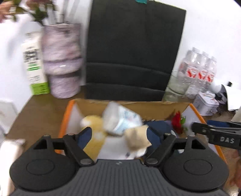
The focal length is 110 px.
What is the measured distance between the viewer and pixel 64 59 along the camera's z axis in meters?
0.263

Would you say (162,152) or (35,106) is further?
(35,106)

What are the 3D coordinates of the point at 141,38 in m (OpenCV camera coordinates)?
(0.054, -0.160, 0.253)

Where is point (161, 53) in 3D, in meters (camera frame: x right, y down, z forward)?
(0.113, -0.129, 0.272)

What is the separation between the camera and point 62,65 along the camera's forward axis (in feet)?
0.888

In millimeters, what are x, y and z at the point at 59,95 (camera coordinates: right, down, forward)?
(-200, -19, 338)

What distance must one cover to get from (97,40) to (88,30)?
0.040 meters

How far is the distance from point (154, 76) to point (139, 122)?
153 millimetres

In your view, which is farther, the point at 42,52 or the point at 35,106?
the point at 35,106

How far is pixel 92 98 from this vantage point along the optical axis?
35.3 centimetres

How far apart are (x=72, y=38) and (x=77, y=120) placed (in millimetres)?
208

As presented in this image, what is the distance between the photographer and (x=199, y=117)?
250 millimetres

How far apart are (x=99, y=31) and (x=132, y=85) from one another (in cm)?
18.2

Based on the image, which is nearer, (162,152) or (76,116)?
(162,152)

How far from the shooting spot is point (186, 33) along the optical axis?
318 millimetres

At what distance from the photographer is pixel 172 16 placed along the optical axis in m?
0.207

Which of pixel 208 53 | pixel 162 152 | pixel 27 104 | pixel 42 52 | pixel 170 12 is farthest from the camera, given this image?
pixel 208 53

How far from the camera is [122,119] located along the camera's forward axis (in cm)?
21.1

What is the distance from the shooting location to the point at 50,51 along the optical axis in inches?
9.37

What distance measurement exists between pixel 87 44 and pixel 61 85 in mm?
154

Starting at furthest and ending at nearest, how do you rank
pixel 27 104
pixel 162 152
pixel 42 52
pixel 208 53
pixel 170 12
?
pixel 208 53 → pixel 27 104 → pixel 42 52 → pixel 170 12 → pixel 162 152

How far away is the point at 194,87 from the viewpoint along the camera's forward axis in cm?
41.6

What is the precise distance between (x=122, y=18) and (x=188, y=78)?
33.8cm
